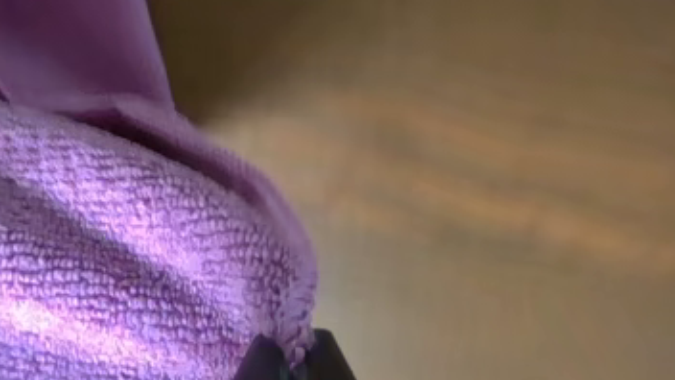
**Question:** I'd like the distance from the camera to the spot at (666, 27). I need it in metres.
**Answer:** around 0.24 meters

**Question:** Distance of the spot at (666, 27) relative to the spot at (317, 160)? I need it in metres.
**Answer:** around 0.14 meters

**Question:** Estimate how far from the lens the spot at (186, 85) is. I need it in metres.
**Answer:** around 0.24 meters

